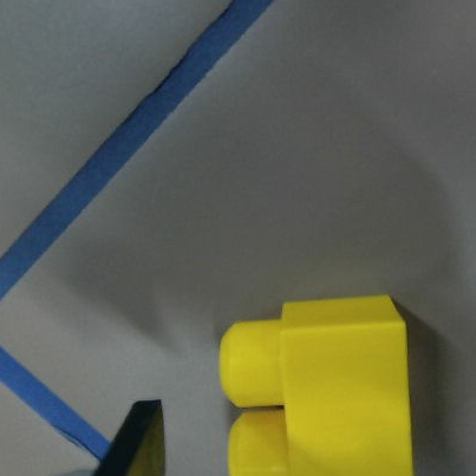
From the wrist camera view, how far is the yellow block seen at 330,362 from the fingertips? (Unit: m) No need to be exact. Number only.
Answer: 0.02
